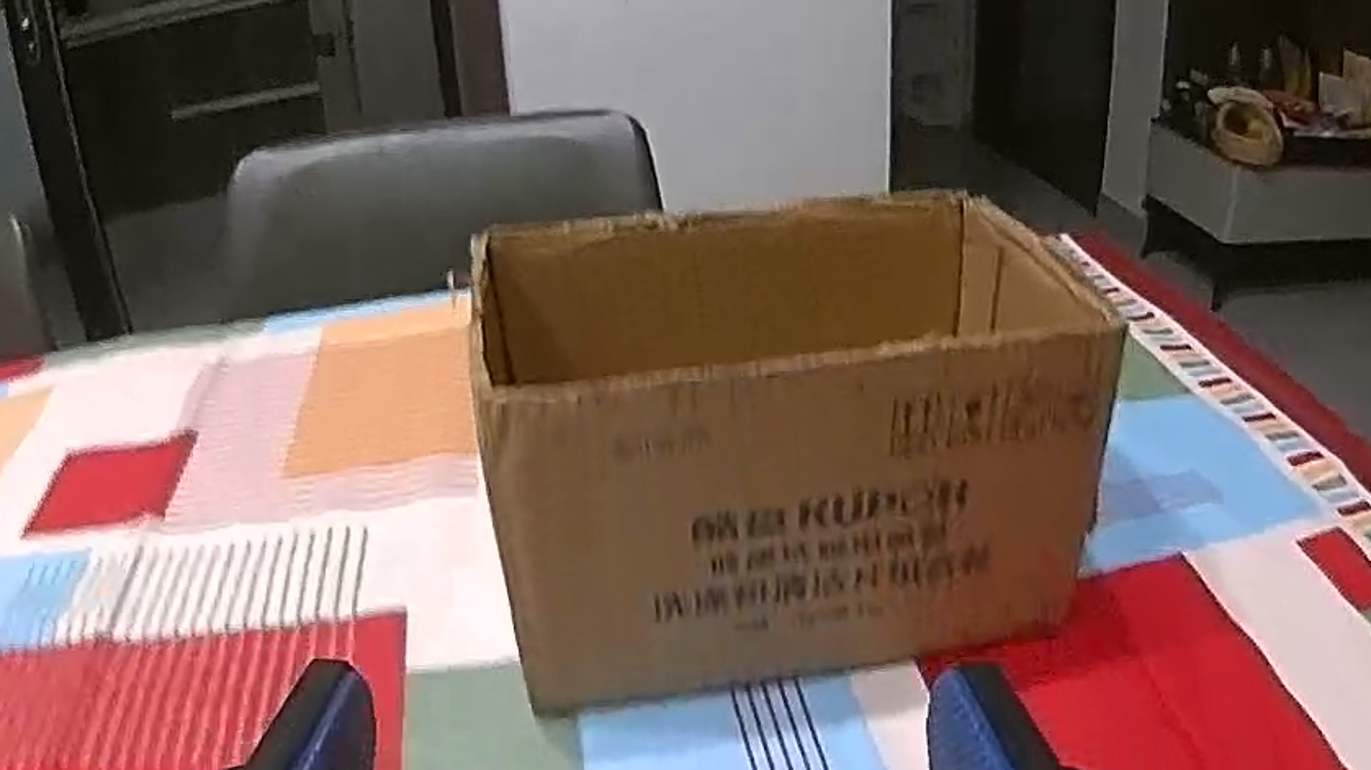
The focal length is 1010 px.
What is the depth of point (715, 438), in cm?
32.9
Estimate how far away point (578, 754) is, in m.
0.38
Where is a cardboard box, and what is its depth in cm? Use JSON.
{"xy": [804, 437], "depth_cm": 33.4}
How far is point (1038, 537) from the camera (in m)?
0.38
